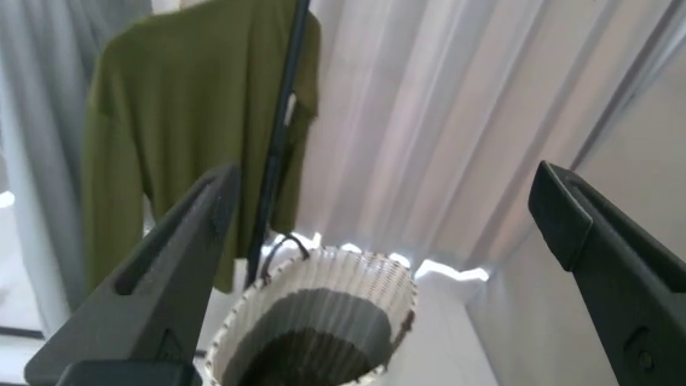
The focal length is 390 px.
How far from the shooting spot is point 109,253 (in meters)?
0.60

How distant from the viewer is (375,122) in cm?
133.3

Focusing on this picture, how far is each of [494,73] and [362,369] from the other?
99.2cm

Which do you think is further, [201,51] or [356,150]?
[356,150]

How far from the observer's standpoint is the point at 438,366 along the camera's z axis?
130.8 cm

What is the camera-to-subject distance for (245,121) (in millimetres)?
691

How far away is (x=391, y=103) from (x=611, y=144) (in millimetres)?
710

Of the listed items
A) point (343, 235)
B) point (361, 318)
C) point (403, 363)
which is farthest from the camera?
point (343, 235)

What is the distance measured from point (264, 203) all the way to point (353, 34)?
0.68m

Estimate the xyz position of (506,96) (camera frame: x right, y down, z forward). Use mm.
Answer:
(550, -326, 1280)

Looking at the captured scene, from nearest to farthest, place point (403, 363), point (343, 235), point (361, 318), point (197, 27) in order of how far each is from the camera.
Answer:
point (197, 27) < point (361, 318) < point (403, 363) < point (343, 235)

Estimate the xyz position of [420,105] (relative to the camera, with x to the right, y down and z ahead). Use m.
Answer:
(0.261, -0.293, 1.295)

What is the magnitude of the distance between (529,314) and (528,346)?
107 millimetres

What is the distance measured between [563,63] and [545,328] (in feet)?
2.86

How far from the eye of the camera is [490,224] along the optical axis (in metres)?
1.59

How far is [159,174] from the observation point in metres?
0.61

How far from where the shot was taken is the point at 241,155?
27.95 inches

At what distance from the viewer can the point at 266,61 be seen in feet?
2.15

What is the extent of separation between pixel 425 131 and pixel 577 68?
21.65 inches

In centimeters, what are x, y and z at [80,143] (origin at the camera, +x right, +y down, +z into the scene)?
(-39.5, -7.5, 59.5)

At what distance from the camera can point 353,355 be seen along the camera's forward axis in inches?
44.03

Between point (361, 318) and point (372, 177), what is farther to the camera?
point (372, 177)
